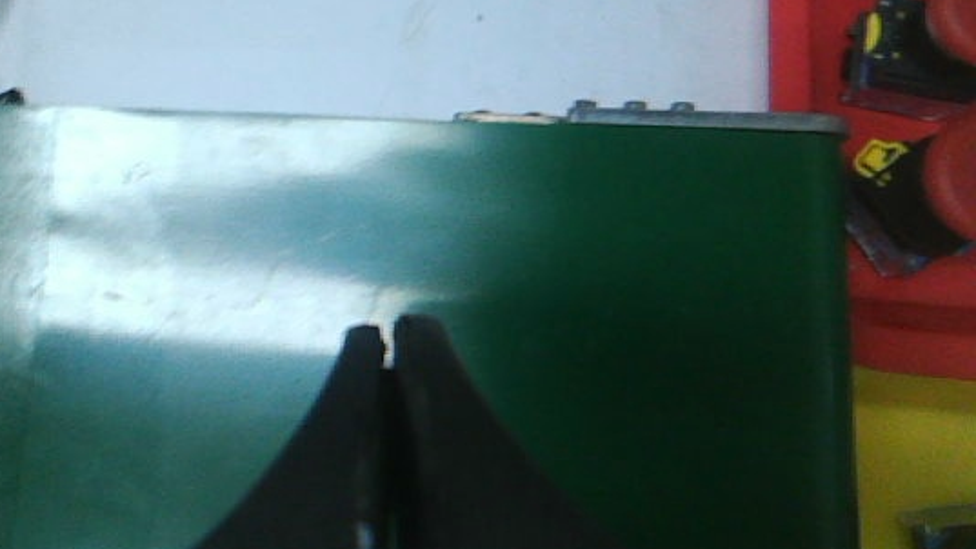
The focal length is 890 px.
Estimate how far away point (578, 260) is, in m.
0.252
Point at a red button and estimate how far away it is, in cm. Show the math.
Pixel: (949, 164)
Edge pixels: (949, 120), (949, 226)
Apparent span = 226 - 120 = 106 px
Actual span ≈ 2.9 cm
Depth = focal length × actual span / apparent span = 890 × 2.9 / 106 = 24.3 cm
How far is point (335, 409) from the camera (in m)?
0.089
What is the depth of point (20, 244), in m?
0.266
